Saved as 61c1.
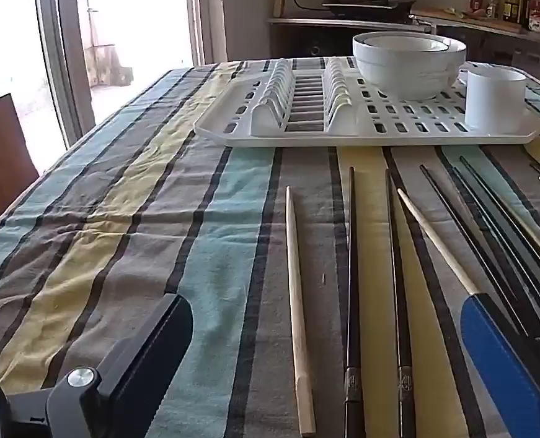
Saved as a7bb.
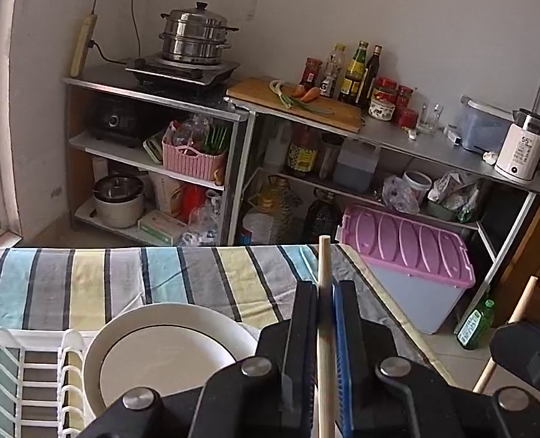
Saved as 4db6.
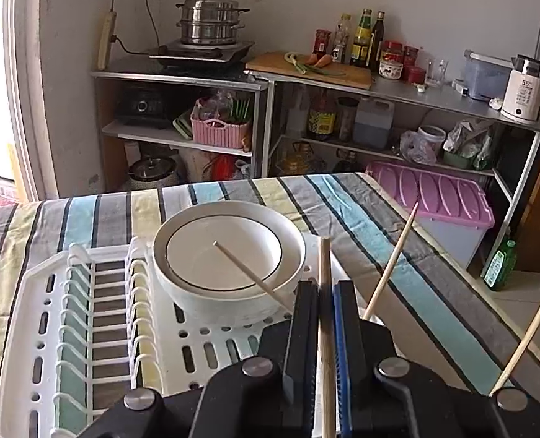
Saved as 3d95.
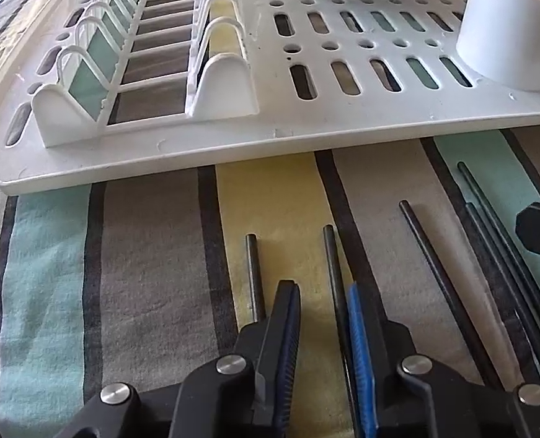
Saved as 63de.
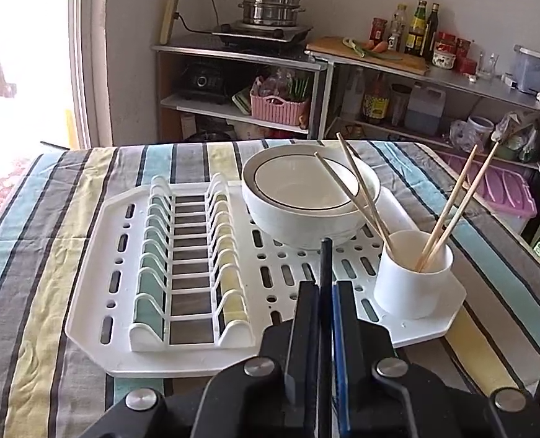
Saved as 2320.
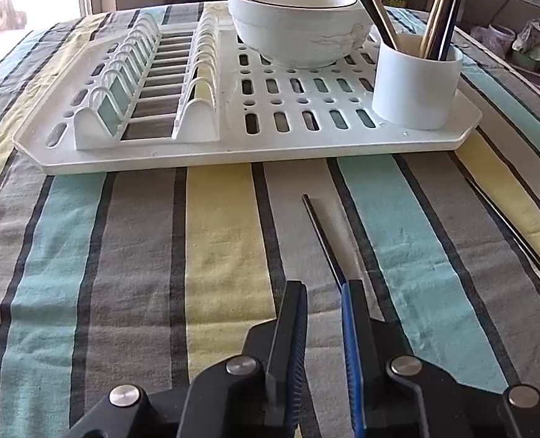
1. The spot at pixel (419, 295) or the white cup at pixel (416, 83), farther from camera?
the white cup at pixel (416, 83)
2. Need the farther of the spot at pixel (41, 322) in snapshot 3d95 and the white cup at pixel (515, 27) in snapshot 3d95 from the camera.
the white cup at pixel (515, 27) in snapshot 3d95
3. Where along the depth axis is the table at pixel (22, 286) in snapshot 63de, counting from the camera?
0.355 meters
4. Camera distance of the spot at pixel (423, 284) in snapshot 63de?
0.316 meters
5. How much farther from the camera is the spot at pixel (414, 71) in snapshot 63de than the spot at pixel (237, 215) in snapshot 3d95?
1.018 meters
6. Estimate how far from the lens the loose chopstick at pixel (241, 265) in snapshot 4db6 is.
0.365 meters
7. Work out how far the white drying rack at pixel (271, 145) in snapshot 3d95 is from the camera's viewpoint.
0.151 meters
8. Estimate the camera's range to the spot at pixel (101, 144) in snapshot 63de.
1.445 meters
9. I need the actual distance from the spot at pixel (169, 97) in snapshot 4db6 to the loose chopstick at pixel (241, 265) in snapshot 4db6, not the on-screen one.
1.318 meters
